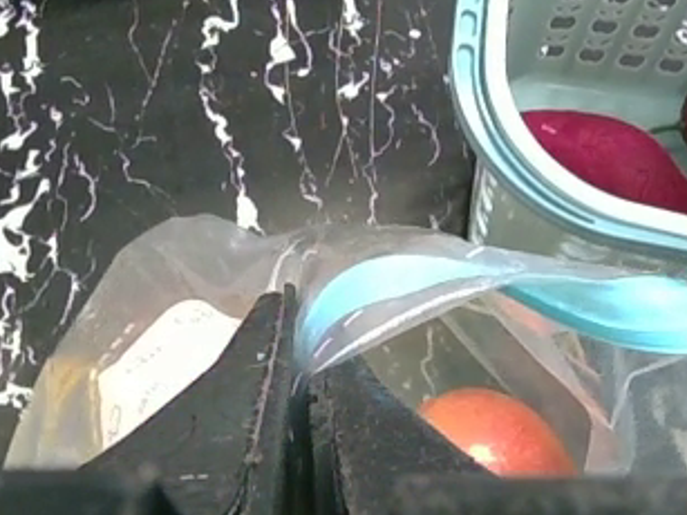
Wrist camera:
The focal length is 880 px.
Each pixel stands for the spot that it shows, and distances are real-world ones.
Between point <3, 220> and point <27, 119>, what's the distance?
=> roughly 2.5 inches
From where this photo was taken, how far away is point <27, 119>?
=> roughly 18.9 inches
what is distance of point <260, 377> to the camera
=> roughly 4.2 inches
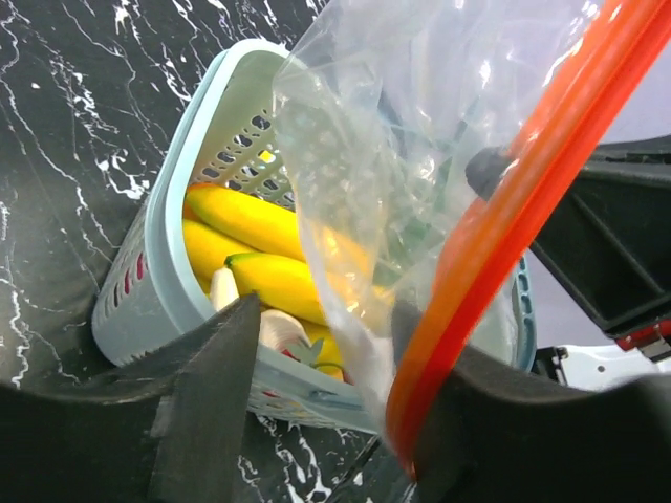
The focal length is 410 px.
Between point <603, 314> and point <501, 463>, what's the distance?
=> roughly 5.2 inches
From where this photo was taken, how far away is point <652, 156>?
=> roughly 6.0 inches
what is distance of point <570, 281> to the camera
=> roughly 6.2 inches
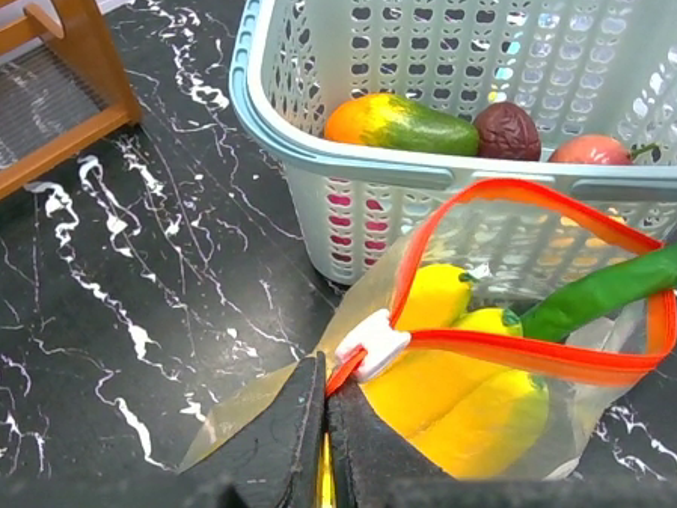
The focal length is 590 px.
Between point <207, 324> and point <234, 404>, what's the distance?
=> roughly 2.7 inches
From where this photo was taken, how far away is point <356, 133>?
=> roughly 18.0 inches
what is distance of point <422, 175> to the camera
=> roughly 11.5 inches
